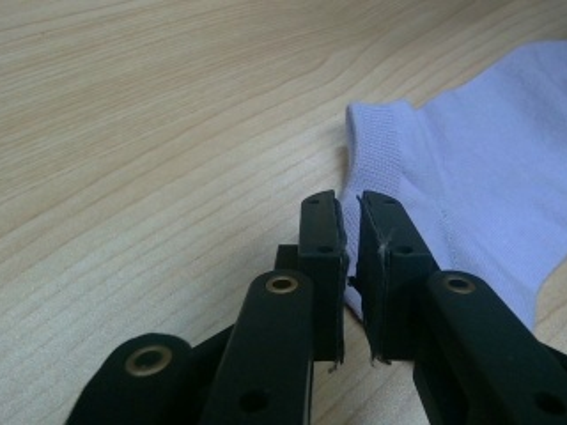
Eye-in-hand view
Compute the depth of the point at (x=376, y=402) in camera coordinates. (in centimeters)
10.7 centimeters
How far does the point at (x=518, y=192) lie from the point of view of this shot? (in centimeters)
14.3 centimeters
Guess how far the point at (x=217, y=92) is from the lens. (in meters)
0.165 meters
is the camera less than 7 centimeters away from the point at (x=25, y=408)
no
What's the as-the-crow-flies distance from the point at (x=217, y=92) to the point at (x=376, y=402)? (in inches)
5.2 inches
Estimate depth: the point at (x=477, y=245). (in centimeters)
12.9 centimeters
